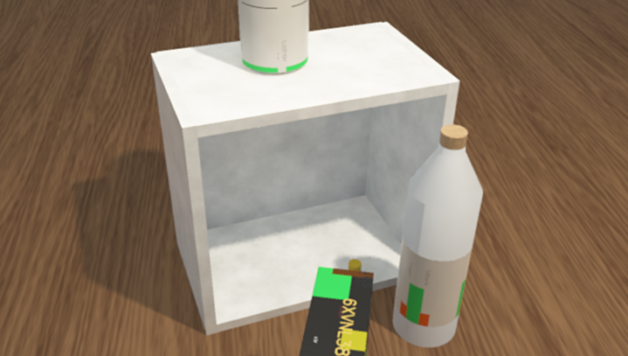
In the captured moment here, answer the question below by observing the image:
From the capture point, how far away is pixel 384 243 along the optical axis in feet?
3.402

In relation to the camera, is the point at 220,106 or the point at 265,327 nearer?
the point at 220,106

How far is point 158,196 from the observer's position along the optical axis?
3.800 ft

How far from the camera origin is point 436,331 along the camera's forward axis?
2.842 ft

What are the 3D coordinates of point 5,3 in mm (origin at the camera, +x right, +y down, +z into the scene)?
(-903, -509, 1929)

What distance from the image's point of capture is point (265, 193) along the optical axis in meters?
1.062

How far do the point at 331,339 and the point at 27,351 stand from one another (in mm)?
472

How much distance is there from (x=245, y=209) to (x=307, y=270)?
0.157 metres

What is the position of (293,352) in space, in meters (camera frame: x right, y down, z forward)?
(-0.028, 0.233, 0.873)

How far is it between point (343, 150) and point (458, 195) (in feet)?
1.140

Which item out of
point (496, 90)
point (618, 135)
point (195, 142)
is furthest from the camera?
point (496, 90)

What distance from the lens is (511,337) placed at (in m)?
0.901

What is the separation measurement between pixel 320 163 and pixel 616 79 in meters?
0.894

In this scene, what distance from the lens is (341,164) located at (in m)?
1.085

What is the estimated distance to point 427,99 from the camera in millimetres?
868

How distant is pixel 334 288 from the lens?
68.3 centimetres

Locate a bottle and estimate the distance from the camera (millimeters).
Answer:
[437, 242], 781 millimeters

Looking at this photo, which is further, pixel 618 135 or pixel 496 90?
pixel 496 90
